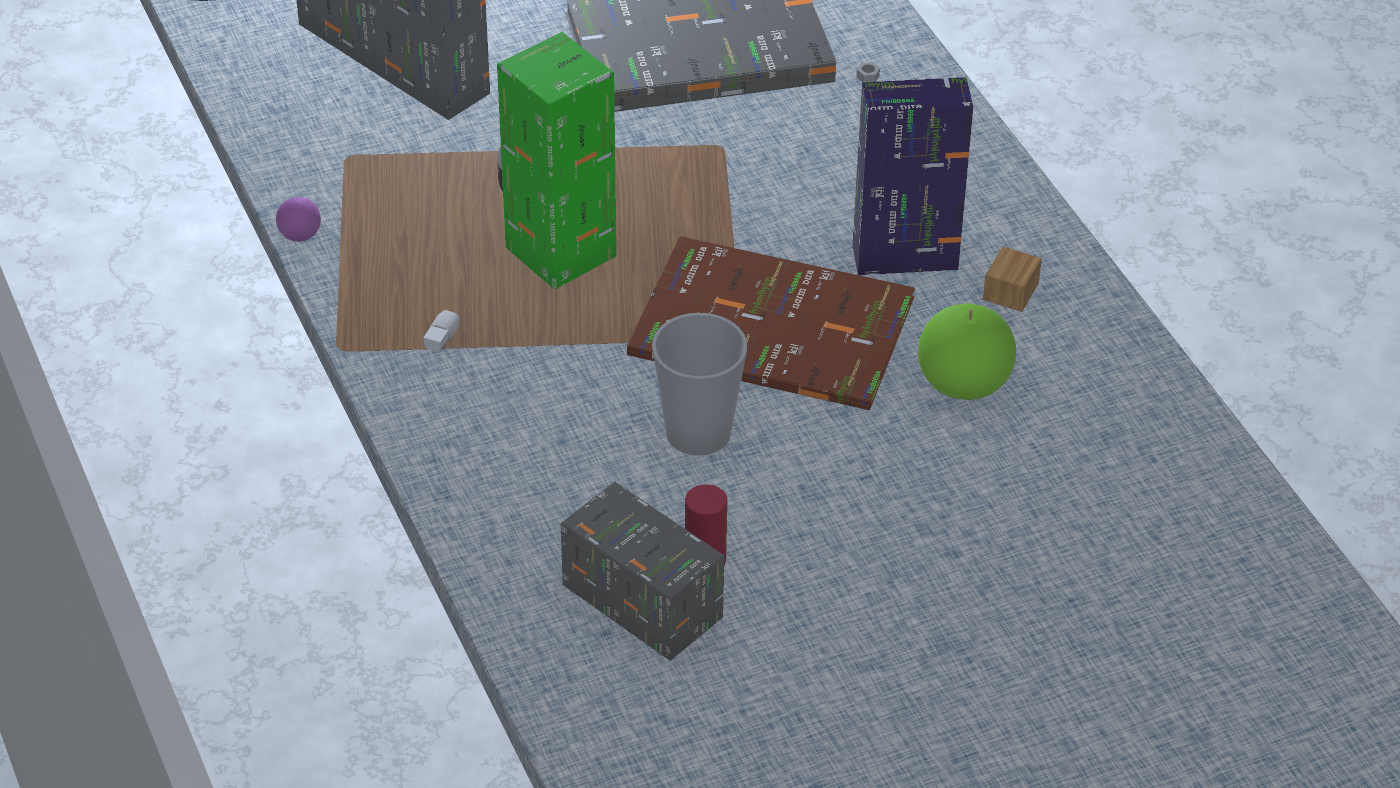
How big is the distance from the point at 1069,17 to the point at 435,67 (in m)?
1.391

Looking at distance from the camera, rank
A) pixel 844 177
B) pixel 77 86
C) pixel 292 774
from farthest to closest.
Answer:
pixel 77 86 → pixel 292 774 → pixel 844 177

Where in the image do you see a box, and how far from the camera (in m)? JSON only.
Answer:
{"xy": [911, 175], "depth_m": 2.646}

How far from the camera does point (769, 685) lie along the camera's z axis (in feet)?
7.837

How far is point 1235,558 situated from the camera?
248.8 cm

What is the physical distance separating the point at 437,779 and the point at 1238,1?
1.618 meters

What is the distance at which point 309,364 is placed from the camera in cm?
353.6

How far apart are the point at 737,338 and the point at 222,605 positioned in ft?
3.145

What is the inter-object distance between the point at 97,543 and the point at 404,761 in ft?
4.500

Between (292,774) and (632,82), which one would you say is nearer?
(632,82)

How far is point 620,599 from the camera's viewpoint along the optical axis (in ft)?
7.897

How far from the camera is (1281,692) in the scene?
7.836 ft

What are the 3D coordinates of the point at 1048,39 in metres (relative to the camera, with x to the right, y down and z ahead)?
(0.450, -0.458, 3.976)

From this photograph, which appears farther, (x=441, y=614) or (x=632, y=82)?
(x=441, y=614)

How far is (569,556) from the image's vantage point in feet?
7.963

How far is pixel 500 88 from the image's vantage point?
2613 millimetres

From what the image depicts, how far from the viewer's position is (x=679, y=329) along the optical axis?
8.338 feet

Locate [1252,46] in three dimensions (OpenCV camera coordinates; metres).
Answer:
(0.713, -0.448, 3.969)

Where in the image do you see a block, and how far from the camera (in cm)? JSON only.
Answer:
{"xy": [1012, 279], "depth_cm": 267.7}
